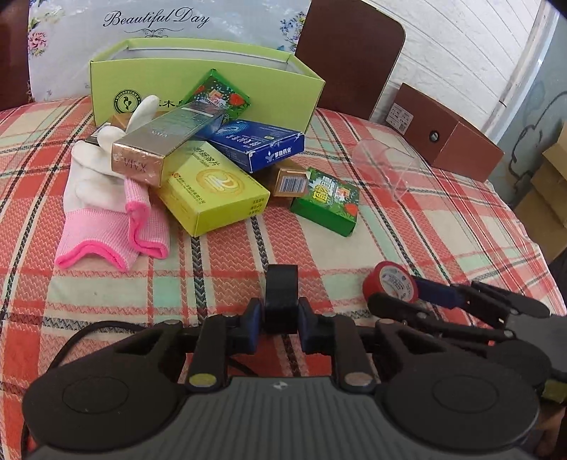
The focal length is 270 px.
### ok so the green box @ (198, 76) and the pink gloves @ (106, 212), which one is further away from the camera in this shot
The green box

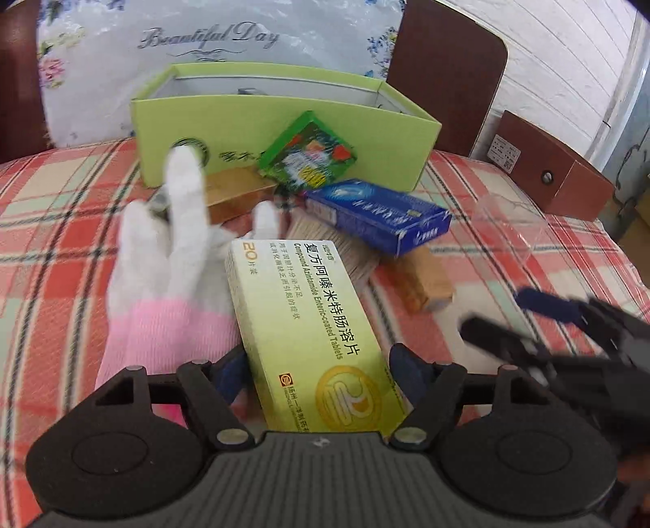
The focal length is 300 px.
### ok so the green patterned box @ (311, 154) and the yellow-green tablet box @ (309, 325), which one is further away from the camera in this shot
The green patterned box

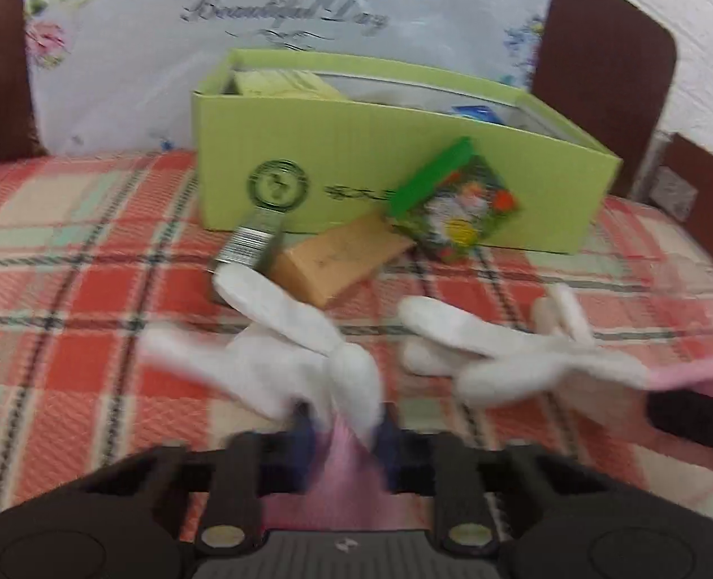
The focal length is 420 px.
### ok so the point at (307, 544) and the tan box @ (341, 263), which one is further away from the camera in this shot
The tan box @ (341, 263)

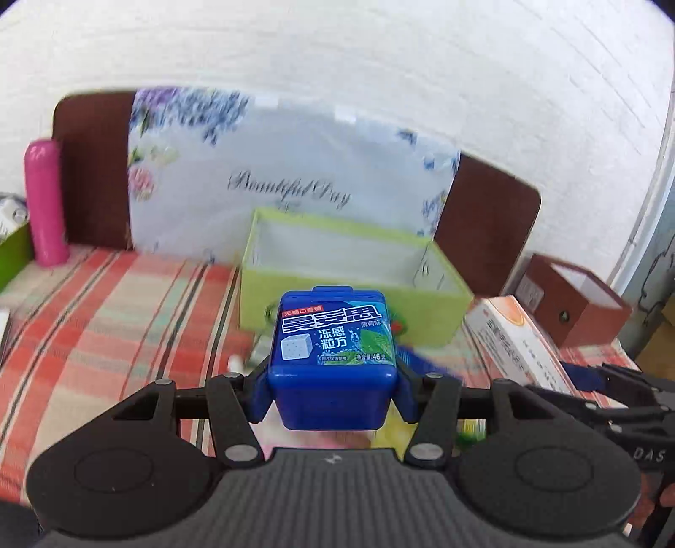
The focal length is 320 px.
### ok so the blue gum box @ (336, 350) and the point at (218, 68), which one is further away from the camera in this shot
The point at (218, 68)

